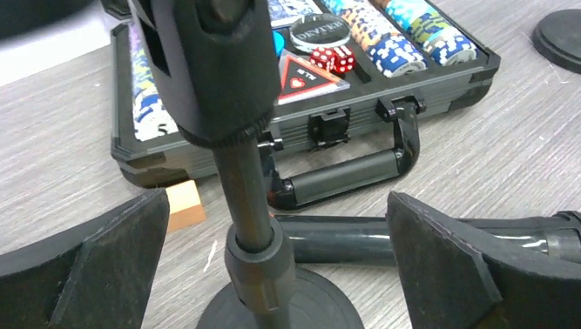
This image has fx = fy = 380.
The black microphone pole located at x=250, y=196 or the spot at pixel x=185, y=59: which one is farther away from the camera?
Answer: The black microphone pole located at x=250, y=196.
What depth does the camera see the spot at pixel x=41, y=212 at (cm)?
Answer: 30.9 cm.
Does the spot at pixel x=550, y=134 fall at a range of less than 10 cm from the camera? Write 1 for yes and 0 for no.
Answer: 0
How much distance separates the camera from the spot at pixel x=327, y=286 (cm)?
Answer: 24.9 cm.
Am I right that the spot at pixel x=145, y=272 is closer to the camera than the spot at pixel x=564, y=191, or not? Write 1 for yes and 0 for no.
Answer: 1
Check: the spot at pixel x=138, y=241 nearer than 5.4 cm to camera? Write 1 for yes and 0 for no.
Answer: 0
Distance between the black microphone pole located at x=250, y=196 and the spot at pixel x=550, y=134 please
[cm]
Answer: 35.3 cm.
